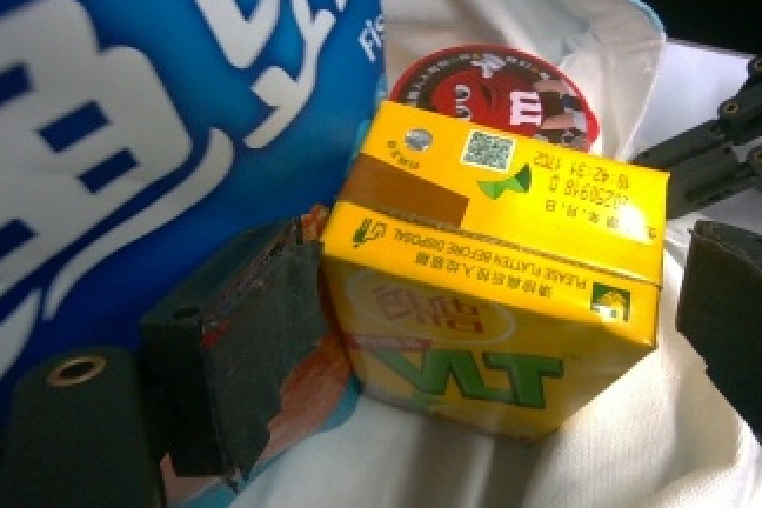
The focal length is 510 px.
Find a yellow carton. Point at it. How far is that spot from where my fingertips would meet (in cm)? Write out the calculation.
Where the fingertips would meet: pixel (469, 210), depth ≈ 10.8 cm
Yellow carton: pixel (492, 238), depth ≈ 9.6 cm
Ahead = object depth - fingertip depth = 9.6 - 10.8 = -1.2 cm
Right of the fingertips ≈ 0.4 cm
Down from the fingertips ≈ 0.6 cm
Straight-line distance = √(ahead² + right² + down²) = √((-1.2)² + 0.4² + 0.6²) = 1.4 cm
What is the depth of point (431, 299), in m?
0.098
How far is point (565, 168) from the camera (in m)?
0.104
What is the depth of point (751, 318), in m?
0.078
